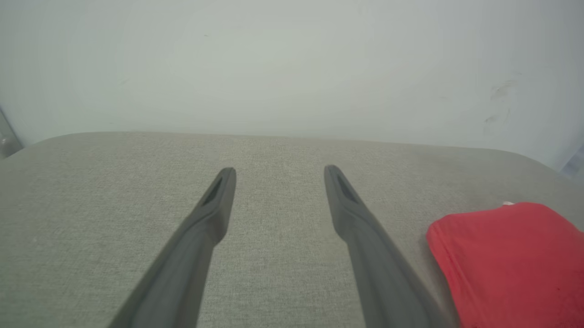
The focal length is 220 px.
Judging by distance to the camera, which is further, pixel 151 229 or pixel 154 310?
pixel 151 229

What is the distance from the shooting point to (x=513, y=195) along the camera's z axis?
1.130 ft

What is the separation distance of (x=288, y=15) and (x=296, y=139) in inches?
11.17

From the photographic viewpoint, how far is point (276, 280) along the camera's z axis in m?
0.198

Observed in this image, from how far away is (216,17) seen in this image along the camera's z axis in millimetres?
477

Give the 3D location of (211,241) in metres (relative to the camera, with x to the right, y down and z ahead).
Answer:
(-0.027, 0.029, 0.075)

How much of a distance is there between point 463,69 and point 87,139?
890mm

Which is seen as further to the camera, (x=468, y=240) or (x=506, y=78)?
(x=506, y=78)

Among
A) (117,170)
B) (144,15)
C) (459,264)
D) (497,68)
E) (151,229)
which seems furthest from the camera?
(497,68)

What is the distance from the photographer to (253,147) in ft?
1.296

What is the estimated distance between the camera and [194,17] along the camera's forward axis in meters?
0.472

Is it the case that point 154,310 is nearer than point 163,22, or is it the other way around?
point 154,310

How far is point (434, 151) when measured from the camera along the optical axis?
461 mm

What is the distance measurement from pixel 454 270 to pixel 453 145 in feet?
2.229

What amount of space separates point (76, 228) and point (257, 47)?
468 mm

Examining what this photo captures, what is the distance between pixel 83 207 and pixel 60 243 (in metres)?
0.051

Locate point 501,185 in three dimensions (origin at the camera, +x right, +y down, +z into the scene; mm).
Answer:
(366, 49, 368)

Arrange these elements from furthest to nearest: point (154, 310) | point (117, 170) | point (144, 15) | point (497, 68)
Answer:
1. point (497, 68)
2. point (144, 15)
3. point (117, 170)
4. point (154, 310)

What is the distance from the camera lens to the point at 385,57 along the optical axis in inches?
21.85

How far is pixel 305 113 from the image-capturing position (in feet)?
2.015

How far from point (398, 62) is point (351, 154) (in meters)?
0.333

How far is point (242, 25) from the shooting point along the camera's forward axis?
0.490 m

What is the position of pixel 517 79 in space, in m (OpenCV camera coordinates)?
(0.672, -0.230, 0.617)
